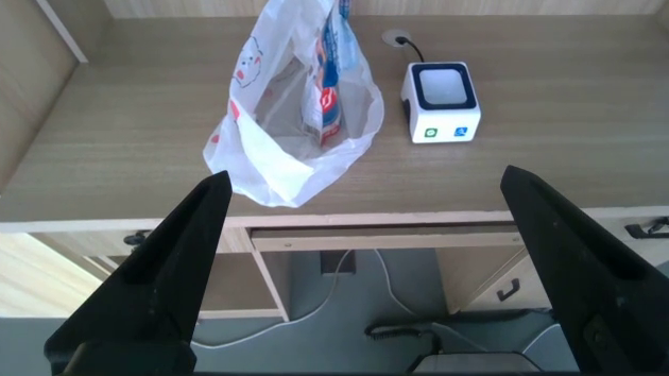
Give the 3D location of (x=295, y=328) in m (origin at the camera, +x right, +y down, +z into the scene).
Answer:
(-0.112, 0.400, 0.997)

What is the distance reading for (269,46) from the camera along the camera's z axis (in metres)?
0.460

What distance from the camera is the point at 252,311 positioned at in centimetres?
94.3

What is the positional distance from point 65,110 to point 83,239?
0.202 meters

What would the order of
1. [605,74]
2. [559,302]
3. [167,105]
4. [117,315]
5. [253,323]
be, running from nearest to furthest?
[117,315] → [559,302] → [167,105] → [605,74] → [253,323]

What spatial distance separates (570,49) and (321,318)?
862mm

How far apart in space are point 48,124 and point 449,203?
0.580 m

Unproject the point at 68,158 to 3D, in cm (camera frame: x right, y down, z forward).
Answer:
(-36.5, -4.0, 48.2)

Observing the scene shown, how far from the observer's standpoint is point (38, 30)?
525 mm

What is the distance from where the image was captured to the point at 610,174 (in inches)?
19.01

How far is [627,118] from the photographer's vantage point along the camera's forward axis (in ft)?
1.803

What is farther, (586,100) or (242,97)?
(586,100)

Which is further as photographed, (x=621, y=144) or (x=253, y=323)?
(x=253, y=323)

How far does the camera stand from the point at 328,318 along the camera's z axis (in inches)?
39.97

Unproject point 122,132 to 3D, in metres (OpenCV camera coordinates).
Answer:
(-0.307, -0.080, 0.510)

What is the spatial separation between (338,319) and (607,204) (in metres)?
0.745

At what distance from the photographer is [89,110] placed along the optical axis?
533 mm

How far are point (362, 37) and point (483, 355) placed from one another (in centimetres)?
87.3

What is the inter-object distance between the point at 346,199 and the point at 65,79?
1.650 ft

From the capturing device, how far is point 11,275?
683mm

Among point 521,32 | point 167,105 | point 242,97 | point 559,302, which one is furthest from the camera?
point 521,32

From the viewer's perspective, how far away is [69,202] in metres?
0.443

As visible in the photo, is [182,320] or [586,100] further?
[586,100]
